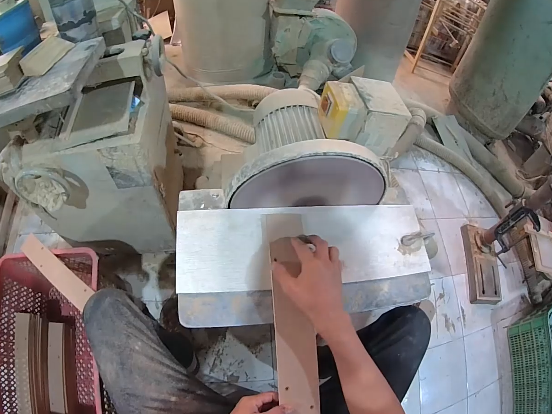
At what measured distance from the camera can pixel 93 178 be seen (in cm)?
56.3

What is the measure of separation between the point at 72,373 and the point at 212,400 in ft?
2.302

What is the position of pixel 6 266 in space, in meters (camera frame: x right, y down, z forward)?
(-0.860, 0.169, 0.578)

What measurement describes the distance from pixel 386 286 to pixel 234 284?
0.286 metres

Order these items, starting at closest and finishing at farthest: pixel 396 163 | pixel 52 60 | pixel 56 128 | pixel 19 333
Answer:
pixel 52 60 → pixel 56 128 → pixel 19 333 → pixel 396 163

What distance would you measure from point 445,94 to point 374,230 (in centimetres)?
248.9

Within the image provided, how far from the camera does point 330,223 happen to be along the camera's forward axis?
53.1 centimetres

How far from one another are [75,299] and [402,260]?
78.7 cm

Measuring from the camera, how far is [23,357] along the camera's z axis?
1.719 feet

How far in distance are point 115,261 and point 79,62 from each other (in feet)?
2.715

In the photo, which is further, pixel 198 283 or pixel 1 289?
pixel 1 289

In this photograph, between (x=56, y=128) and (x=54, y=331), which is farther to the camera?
(x=54, y=331)

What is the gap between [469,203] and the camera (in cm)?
132.5

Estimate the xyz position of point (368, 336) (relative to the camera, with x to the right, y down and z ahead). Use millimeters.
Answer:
(201, 261, 522)

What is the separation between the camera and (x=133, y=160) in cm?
54.3

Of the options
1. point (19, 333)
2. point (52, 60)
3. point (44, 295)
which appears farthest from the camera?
point (44, 295)

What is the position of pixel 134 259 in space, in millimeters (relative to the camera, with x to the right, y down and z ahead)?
(-536, 194, 966)

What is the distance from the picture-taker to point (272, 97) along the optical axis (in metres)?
0.591

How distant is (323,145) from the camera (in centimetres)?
40.7

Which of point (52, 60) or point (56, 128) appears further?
point (56, 128)

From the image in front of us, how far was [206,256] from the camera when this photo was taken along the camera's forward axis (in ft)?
1.517

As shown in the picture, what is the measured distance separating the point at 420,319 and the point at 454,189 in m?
1.188

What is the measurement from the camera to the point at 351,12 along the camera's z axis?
1.322 metres
